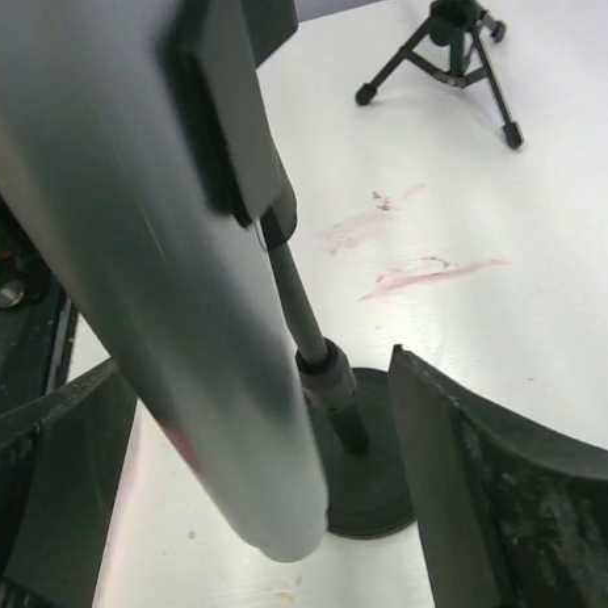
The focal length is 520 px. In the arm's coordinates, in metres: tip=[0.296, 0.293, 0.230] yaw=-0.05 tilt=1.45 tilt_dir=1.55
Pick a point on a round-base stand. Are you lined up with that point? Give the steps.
Round-base stand: at (369, 506)
Where the gripper would land if lowered straight down: (263, 363)
Error right in the picture ≈ 0.014 m
Error up in the picture ≈ -0.002 m
Picture right, in the arm's axes = (cos(yaw), sin(yaw)) = (cos(-0.05), sin(-0.05)) = (0.999, -0.050)
Picture up, in the arm's axes = (-sin(yaw), cos(yaw)) = (0.050, 0.999)
Move = error right × picture right + error up × picture up = 0.014 × (0.999, -0.050) + (-0.002) × (0.050, 0.999) = (0.014, -0.003) m
New position = tip + move = (0.296, 0.293) + (0.014, -0.003) = (0.310, 0.290) m
Length of the move = √(0.014² + (-0.003)²) = 0.014 m
Lined up (within 0.02 m)? 0.014 < 0.02, so yes
